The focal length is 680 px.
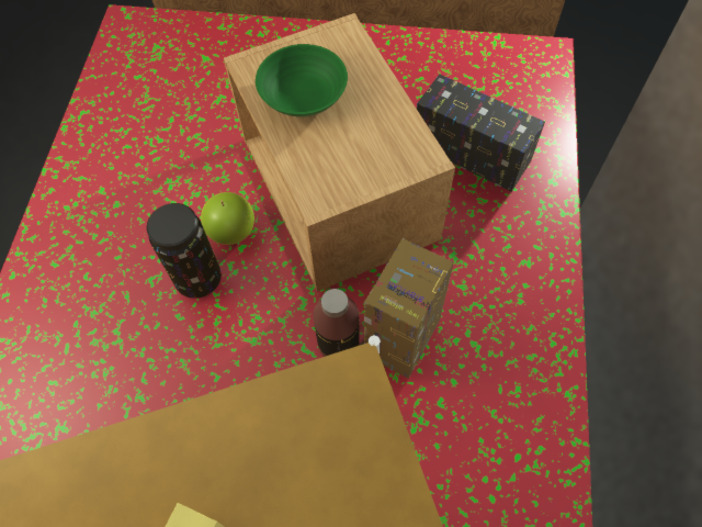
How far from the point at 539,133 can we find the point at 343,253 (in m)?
0.322

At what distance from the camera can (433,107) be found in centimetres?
94.1

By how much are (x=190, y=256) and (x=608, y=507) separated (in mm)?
856

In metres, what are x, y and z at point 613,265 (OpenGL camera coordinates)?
(0.498, -0.003, -1.283)

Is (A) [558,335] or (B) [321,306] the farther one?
(A) [558,335]

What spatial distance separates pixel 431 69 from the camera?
3.594 feet

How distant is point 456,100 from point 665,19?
1.617 metres

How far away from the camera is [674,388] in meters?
0.957

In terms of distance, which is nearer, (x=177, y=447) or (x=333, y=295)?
(x=177, y=447)

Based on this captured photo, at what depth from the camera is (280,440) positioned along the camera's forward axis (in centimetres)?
58.0

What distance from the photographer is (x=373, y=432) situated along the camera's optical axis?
582mm

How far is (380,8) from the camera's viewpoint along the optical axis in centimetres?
133.8

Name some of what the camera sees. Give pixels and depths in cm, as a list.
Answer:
- bowl (301, 79): 86.0 cm
- bottle (336, 323): 77.8 cm
- jar (184, 249): 80.1 cm
- box (480, 131): 92.0 cm

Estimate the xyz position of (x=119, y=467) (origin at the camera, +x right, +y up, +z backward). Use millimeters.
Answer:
(-196, -172, -573)

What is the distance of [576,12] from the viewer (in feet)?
7.252

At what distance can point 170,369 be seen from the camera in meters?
0.868

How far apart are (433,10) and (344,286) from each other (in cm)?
68.7

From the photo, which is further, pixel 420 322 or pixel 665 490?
pixel 665 490
